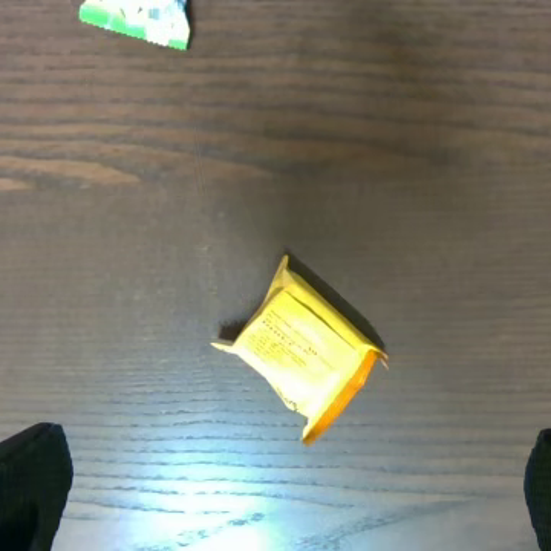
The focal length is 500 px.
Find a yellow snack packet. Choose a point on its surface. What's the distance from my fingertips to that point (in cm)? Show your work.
Where the fingertips would meet: at (289, 452), depth: about 9.5 cm
Yellow snack packet: at (305, 351), depth: about 24.1 cm
Ahead = object depth - fingertip depth = 24.1 - 9.5 = 14.6 cm
Right of the fingertips: about 0.6 cm
Down from the fingertips: about 0.2 cm
Straight-line distance = sqrt(ahead^2 + right^2 + down^2) = sqrt(14.6^2 + 0.6^2 + 0.2^2) = 14.6 cm
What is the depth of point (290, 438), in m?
0.26
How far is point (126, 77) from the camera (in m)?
0.28
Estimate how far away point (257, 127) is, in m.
0.28
